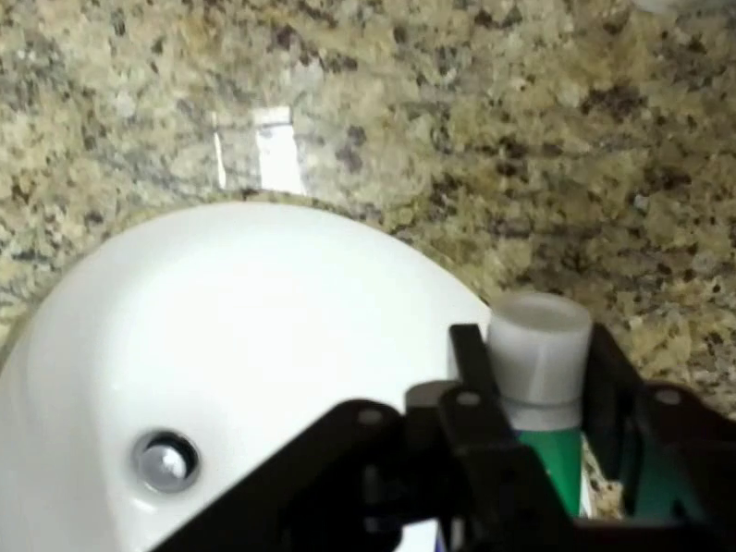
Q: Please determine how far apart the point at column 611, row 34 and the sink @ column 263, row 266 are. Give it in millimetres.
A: about 185 millimeters
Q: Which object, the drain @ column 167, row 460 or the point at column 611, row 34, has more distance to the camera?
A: the drain @ column 167, row 460
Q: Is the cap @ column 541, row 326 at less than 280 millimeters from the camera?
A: yep
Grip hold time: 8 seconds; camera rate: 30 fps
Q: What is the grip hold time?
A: The grip hold time is 8 seconds.
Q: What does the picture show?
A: A black gripper holds a white-capped green item beside a white sink in a speckled stone counter.
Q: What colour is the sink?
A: White
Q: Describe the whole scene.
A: A dark gripper holds a green item with a white cap near the edge of a white sink. The sink has a round metal drain and is set in a speckled tan and brown stone countertop. Bright light reflects off the polished counter.
